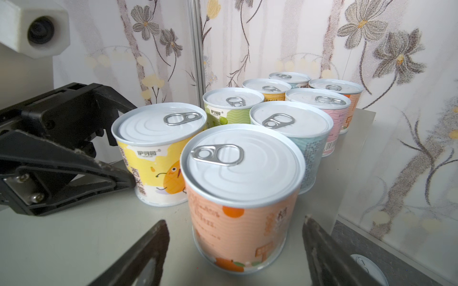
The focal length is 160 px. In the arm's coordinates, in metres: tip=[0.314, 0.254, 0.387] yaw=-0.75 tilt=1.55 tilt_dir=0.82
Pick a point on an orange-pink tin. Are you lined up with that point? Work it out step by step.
Orange-pink tin: pixel (242, 163)
Spot straight below the gripper: (233, 229)
Offset right in the image: about 0.006 m
Offset up in the image: about 0.020 m
Image right, in the arm's axes = (cos(yaw), sin(yaw)) = (cos(-0.75), sin(-0.75)) = (0.732, -0.682)
Image up, in the arm's axes = (-sin(yaw), cos(yaw)) = (0.682, 0.732)
Move = offset right * image right + offset up * image up = 0.006 * (0.732, -0.682) + 0.020 * (0.682, 0.732) = (0.018, 0.011) m
Goal = tip + move = (0.314, 0.254) + (0.018, 0.011) = (0.332, 0.265) m
Length of the move = sqrt(0.018^2 + 0.011^2) = 0.021 m
Lined up (within 0.02 m)? 0.021 >= 0.02, so no
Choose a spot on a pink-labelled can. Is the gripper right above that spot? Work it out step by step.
Pink-labelled can: pixel (333, 102)
Spot straight below the gripper: (233, 229)
Offset right in the image: about 0.117 m
Offset up in the image: about 0.124 m
Image right, in the arm's axes = (cos(yaw), sin(yaw)) = (cos(-0.75), sin(-0.75)) = (0.732, -0.682)
Image up, in the arm's axes = (-sin(yaw), cos(yaw)) = (0.682, 0.732)
Move = offset right * image right + offset up * image up = 0.117 * (0.732, -0.682) + 0.124 * (0.682, 0.732) = (0.170, 0.011) m
Goal = tip + move = (0.314, 0.254) + (0.170, 0.011) = (0.484, 0.265) m
Length of the move = sqrt(0.170^2 + 0.011^2) = 0.170 m
Lined up (within 0.02 m)? 0.170 >= 0.02, so no
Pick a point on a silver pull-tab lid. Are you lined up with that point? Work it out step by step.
Silver pull-tab lid: pixel (204, 153)
Spot straight below the gripper: (233, 229)
Offset right in the image: about -0.019 m
Offset up in the image: about 0.030 m
Image right, in the arm's axes = (cos(yaw), sin(yaw)) = (cos(-0.75), sin(-0.75)) = (0.732, -0.682)
Image up, in the arm's axes = (-sin(yaw), cos(yaw)) = (0.682, 0.732)
Move = offset right * image right + offset up * image up = -0.019 * (0.732, -0.682) + 0.030 * (0.682, 0.732) = (0.007, 0.035) m
Goal = tip + move = (0.314, 0.254) + (0.007, 0.035) = (0.321, 0.289) m
Length of the move = sqrt(0.007^2 + 0.035^2) = 0.036 m
Lined up (within 0.02 m)? 0.036 >= 0.02, so no
